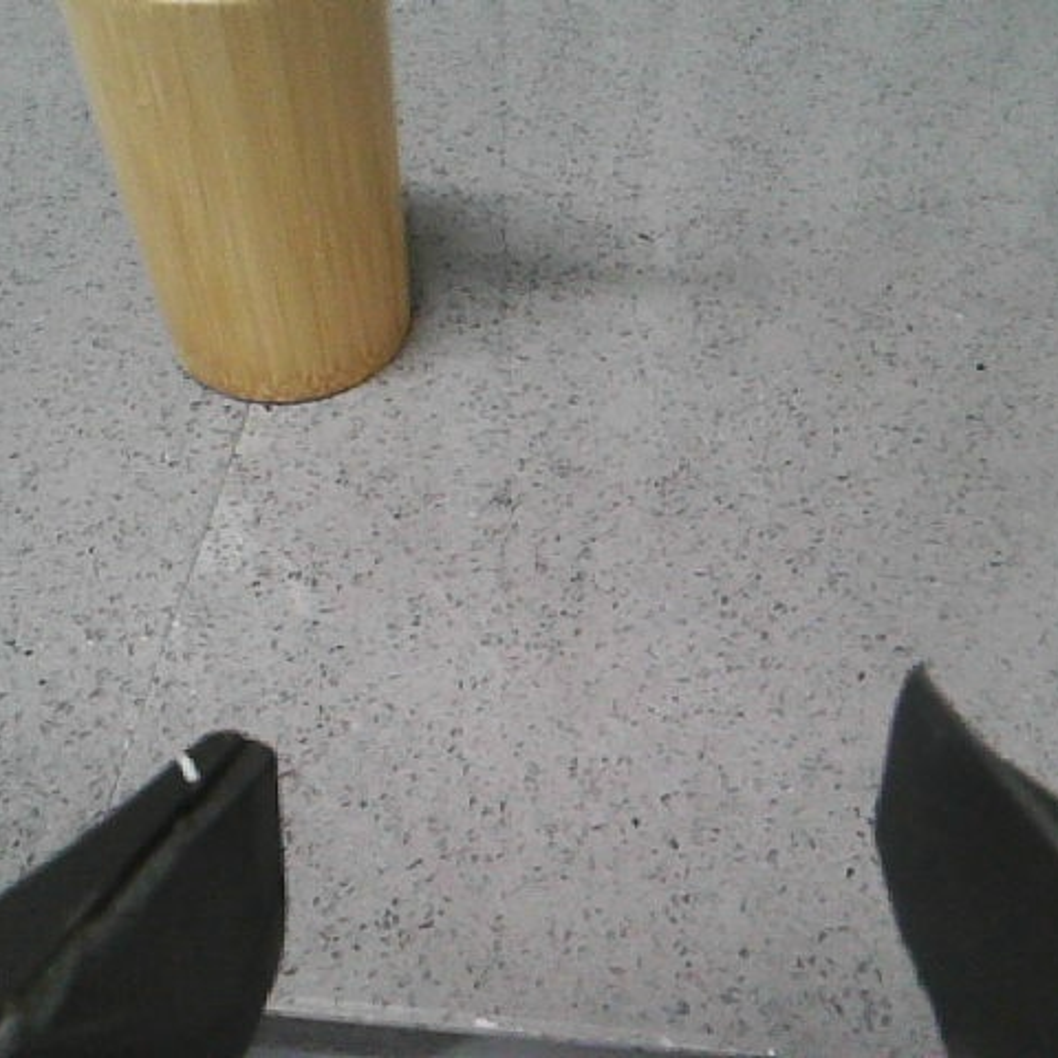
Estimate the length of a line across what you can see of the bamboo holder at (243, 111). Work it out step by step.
Real size: about 7.4 cm
Edges: (127, 204), (397, 183)
Size in pixels = sqrt((397 - 127)^2 + (204 - 183)^2) = 271 px
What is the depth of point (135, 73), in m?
0.259
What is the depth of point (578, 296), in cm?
38.2
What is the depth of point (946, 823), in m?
0.097
